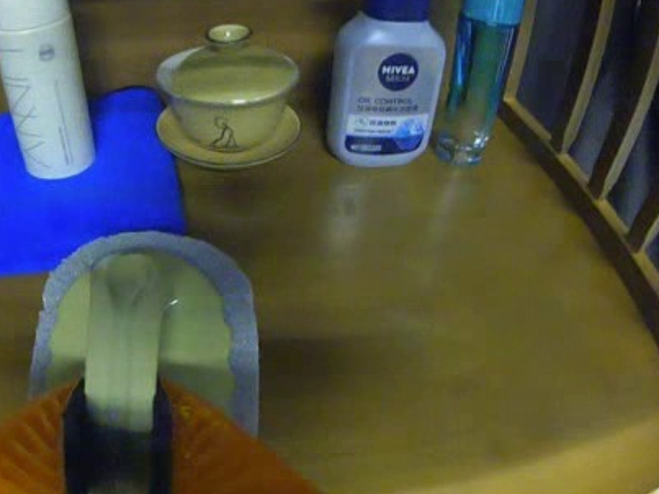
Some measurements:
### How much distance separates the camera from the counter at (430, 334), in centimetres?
About 24.6 centimetres

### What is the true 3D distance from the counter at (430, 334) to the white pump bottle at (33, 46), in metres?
About 0.242 metres

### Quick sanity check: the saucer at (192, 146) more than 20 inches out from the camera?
No

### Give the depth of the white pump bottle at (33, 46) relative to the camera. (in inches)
About 8.1 inches

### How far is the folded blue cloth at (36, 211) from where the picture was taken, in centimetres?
About 23.3 centimetres

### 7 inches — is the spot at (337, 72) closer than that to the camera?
No

